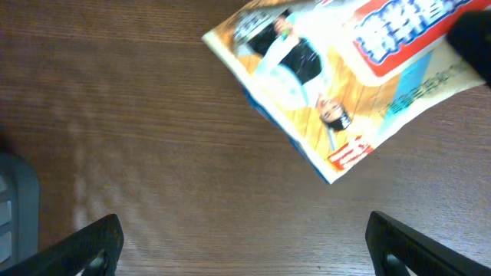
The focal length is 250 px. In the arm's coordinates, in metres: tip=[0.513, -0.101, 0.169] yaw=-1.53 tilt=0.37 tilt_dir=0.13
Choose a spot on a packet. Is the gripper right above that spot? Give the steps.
Packet: at (330, 69)
Spot straight below the gripper: (251, 156)
Gap right in the image ~ 0.050 m
Gap up in the image ~ 0.071 m
Image right, in the arm's axes = (cos(yaw), sin(yaw)) = (cos(-1.53), sin(-1.53)) = (0.041, -0.999)
Image up, in the arm's axes = (-sin(yaw), cos(yaw)) = (0.999, 0.041)
Move = gap right * image right + gap up * image up = 0.050 * (0.041, -0.999) + 0.071 * (0.999, 0.041) = (0.073, -0.047) m
Goal = tip + move = (0.513, -0.101) + (0.073, -0.047) = (0.586, -0.148) m
Distance to move = sqrt(0.073**2 + (-0.047)**2) = 0.087 m
Lined up (within 0.02 m)? 0.087 >= 0.02, so no
